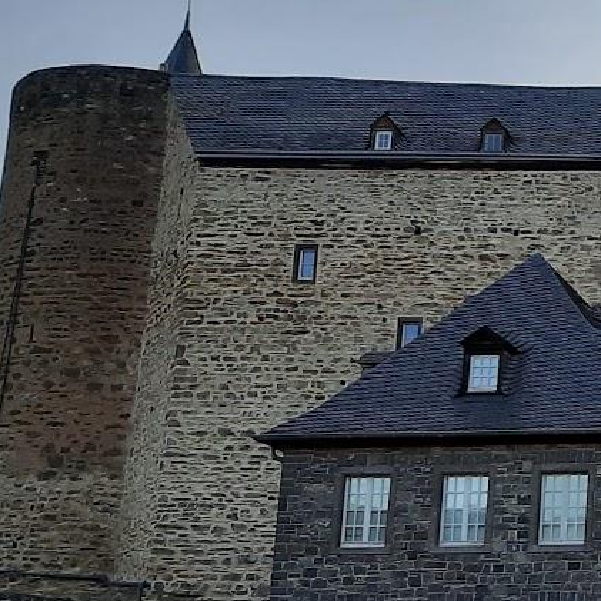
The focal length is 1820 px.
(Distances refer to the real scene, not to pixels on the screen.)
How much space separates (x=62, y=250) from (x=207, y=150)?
331 centimetres

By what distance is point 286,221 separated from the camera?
30.4 meters

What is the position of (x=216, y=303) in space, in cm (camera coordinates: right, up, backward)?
(-139, -5, -3013)

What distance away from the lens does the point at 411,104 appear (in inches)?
1286

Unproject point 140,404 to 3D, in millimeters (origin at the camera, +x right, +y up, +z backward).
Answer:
(-2733, -1780, -31064)

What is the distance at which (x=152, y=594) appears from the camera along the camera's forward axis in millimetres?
28145

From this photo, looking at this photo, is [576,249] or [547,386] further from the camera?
[576,249]

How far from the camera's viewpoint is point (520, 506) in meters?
21.1

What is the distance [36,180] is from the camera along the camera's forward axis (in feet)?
108

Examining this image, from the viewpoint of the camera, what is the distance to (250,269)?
99.3 feet

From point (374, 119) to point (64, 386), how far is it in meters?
7.12

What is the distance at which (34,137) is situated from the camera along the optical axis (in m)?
33.2

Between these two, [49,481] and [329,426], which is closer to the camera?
[329,426]

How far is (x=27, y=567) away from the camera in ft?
99.3

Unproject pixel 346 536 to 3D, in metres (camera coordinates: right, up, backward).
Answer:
(0.54, -2.80, -21.59)

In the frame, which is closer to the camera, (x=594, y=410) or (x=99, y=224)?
(x=594, y=410)

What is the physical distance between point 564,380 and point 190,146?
11.4 meters

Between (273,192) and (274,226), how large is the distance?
2.03ft

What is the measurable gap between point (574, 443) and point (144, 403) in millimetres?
11295

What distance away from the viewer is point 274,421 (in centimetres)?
2904

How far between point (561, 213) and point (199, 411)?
21.9 ft
